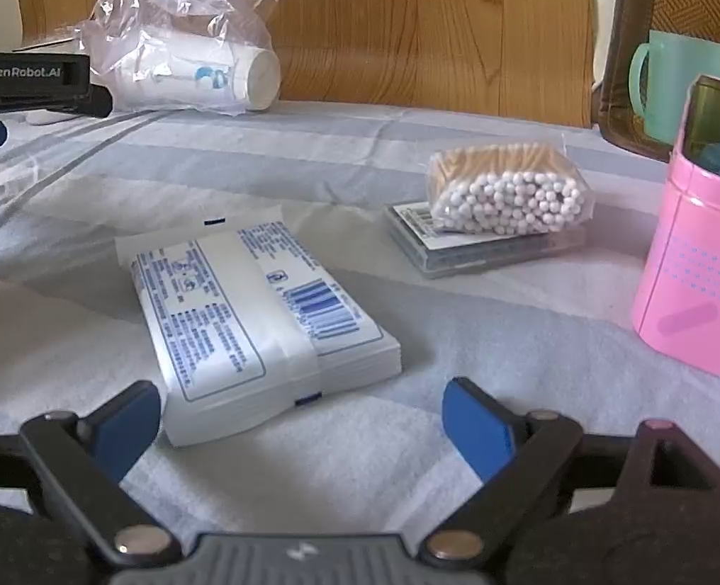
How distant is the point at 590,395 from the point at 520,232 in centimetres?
8.8

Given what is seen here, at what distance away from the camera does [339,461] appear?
14.9 cm

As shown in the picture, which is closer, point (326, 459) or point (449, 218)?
point (326, 459)

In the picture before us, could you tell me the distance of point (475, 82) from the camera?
52.3 cm

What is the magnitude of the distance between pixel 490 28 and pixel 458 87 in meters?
0.074

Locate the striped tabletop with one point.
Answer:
(452, 149)

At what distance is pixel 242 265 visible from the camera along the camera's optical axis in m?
0.203

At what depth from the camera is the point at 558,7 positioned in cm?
45.6

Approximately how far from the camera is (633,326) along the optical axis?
0.649ft

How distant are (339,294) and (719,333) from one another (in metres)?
0.146

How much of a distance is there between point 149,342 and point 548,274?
172 millimetres

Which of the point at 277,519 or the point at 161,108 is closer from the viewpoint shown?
the point at 277,519

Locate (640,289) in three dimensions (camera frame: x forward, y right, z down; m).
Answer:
(0.195, 0.115, 0.000)

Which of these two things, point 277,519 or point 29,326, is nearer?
point 277,519

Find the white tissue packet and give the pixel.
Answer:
(256, 316)

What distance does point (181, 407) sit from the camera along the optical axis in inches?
5.75

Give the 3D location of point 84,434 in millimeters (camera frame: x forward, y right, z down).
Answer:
(86, -50, 27)

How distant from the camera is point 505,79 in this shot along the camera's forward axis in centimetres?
51.3

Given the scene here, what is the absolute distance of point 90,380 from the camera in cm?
17.0
